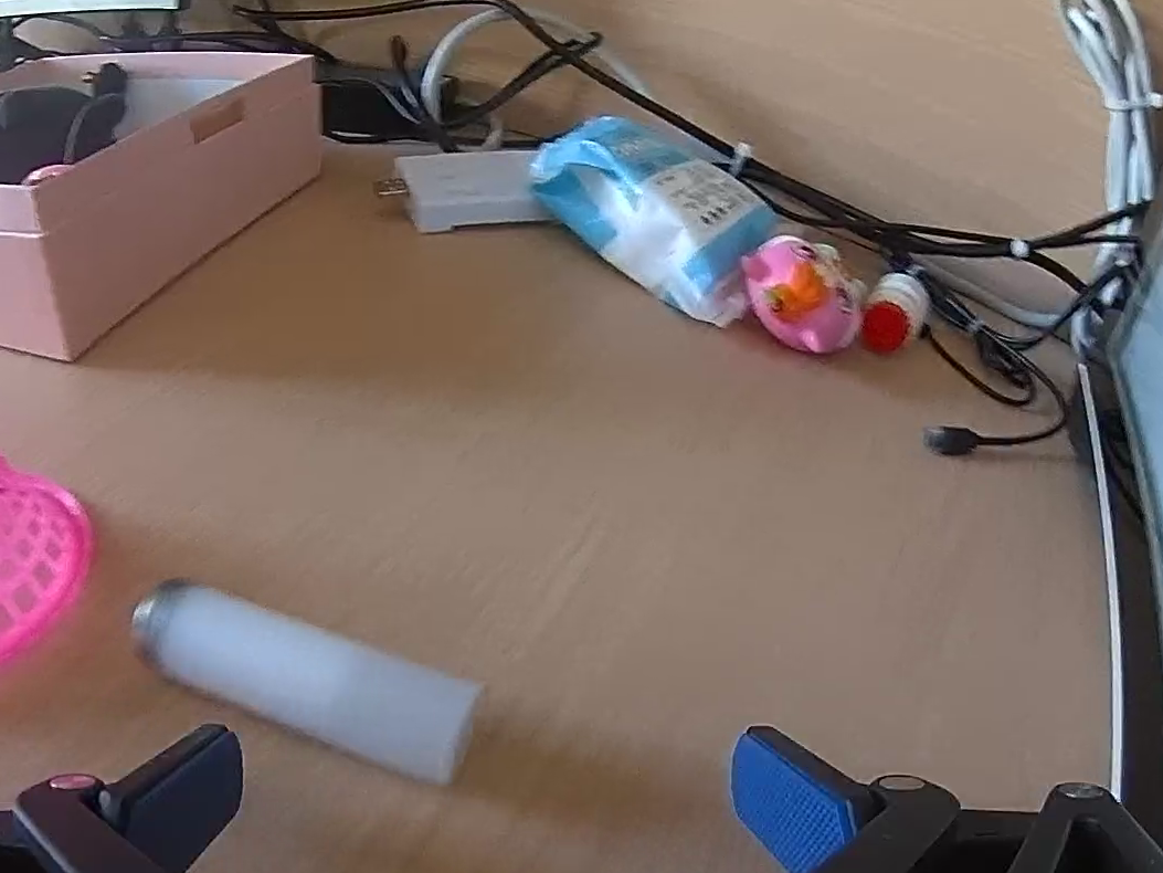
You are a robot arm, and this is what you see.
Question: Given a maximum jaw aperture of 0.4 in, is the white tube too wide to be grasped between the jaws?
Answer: yes

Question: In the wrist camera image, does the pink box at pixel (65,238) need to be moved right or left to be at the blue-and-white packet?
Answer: right

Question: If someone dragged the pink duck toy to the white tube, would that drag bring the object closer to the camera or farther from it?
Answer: closer

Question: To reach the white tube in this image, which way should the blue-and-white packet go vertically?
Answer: down

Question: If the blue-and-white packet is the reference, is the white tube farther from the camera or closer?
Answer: closer

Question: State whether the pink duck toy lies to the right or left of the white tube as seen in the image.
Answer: right

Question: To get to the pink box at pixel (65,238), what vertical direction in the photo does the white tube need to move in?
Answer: up

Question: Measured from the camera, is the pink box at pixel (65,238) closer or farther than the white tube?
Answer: farther

